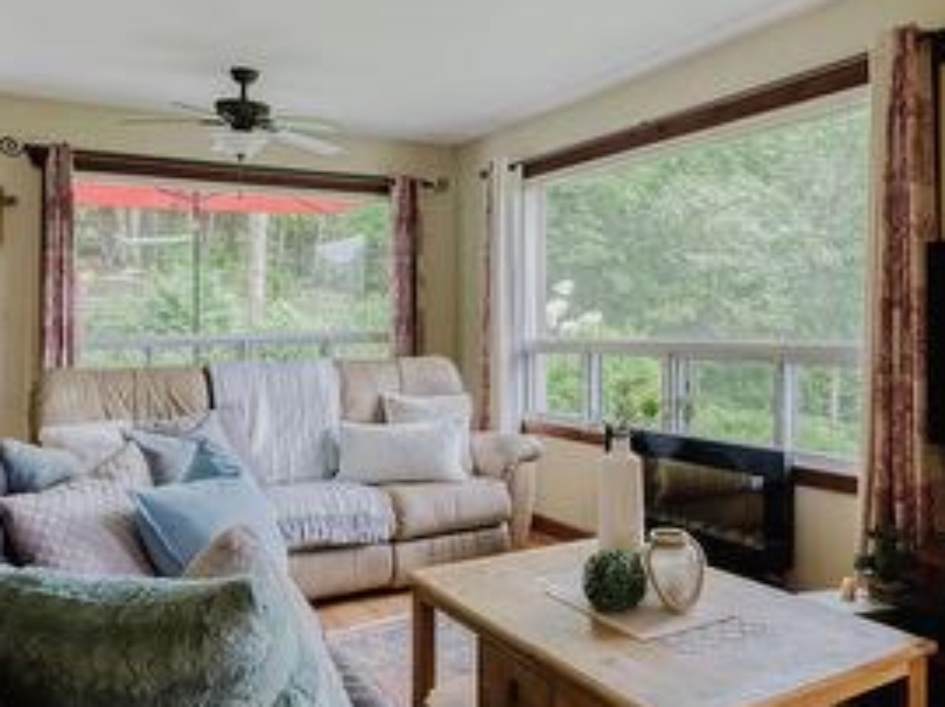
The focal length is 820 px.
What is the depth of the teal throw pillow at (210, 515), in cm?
209.2
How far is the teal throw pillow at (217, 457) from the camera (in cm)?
257.8
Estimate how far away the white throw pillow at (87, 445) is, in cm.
328.9
